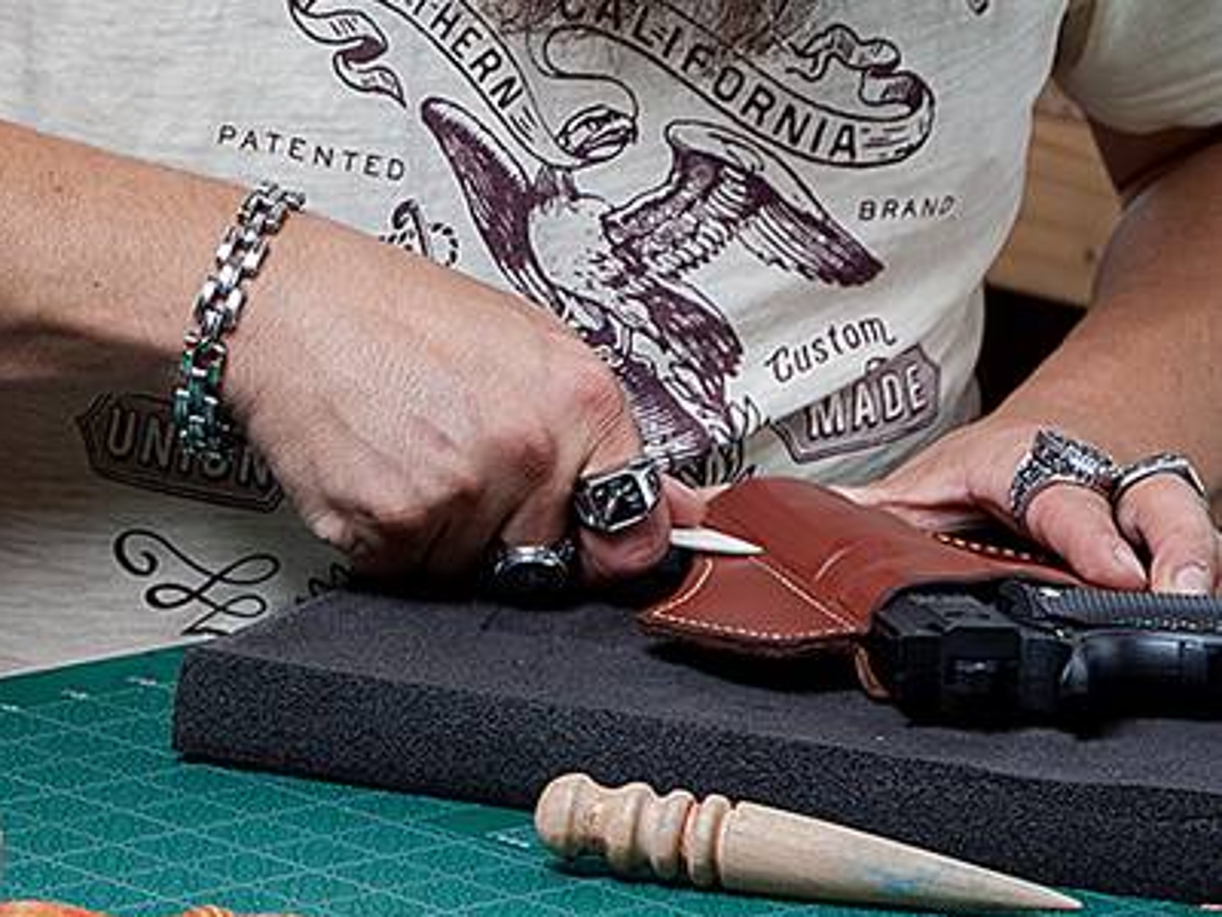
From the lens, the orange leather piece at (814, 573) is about 1.52 m away.
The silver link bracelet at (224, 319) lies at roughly 1.53 m from the camera.
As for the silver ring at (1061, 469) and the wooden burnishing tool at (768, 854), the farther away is the silver ring.
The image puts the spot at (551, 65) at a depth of 1.68 m.
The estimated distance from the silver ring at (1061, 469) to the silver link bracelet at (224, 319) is 0.31 m.
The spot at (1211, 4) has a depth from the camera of 1.84 m.
